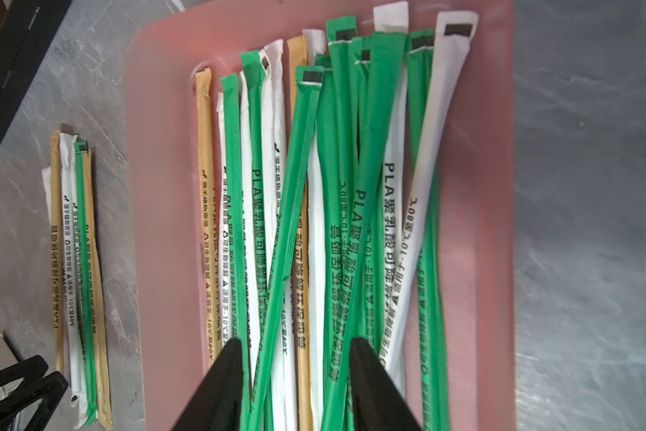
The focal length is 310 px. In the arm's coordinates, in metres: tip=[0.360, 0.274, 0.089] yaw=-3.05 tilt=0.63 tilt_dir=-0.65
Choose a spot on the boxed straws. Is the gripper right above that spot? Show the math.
Boxed straws: pixel (335, 147)
Where the gripper would land: (361, 286)
Offset right in the image ≈ -0.016 m
Offset up in the image ≈ 0.063 m
Image right, in the arm's axes = (cos(yaw), sin(yaw)) = (cos(-3.05), sin(-3.05)) = (-0.996, -0.091)
Image up, in the arm's axes = (-sin(yaw), cos(yaw)) = (0.091, -0.996)
Move = offset right · image right + offset up · image up = -0.016 · (-0.996, -0.091) + 0.063 · (0.091, -0.996) = (0.022, -0.061) m
Goal = tip + move = (0.360, 0.274) + (0.022, -0.061) = (0.382, 0.213) m
Length of the move = √(0.022² + (-0.061)²) = 0.065 m
Lined up (within 0.02 m)? 0.065 ≥ 0.02, so no
